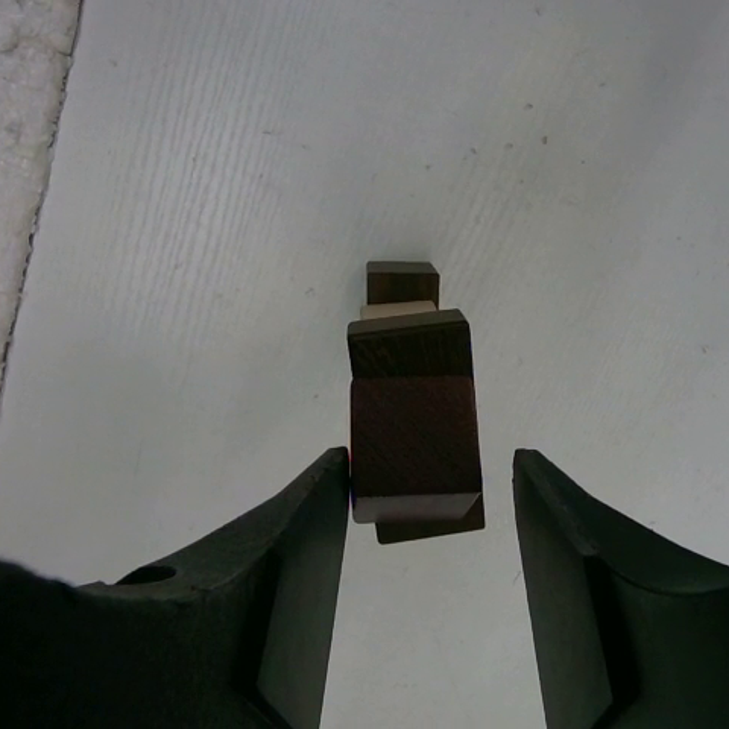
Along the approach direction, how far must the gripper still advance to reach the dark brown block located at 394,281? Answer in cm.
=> about 10.3 cm
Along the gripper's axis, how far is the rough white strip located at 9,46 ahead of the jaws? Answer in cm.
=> about 15.0 cm
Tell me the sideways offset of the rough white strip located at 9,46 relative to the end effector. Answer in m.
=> left 0.158 m
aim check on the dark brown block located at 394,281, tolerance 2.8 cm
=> no
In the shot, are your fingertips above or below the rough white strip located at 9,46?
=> below
